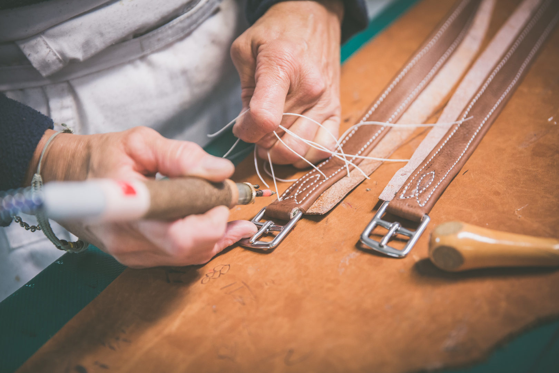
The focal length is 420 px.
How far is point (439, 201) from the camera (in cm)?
29.1
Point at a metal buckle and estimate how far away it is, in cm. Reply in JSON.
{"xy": [392, 233], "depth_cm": 26.8}
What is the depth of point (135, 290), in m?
0.274
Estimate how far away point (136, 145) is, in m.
0.243
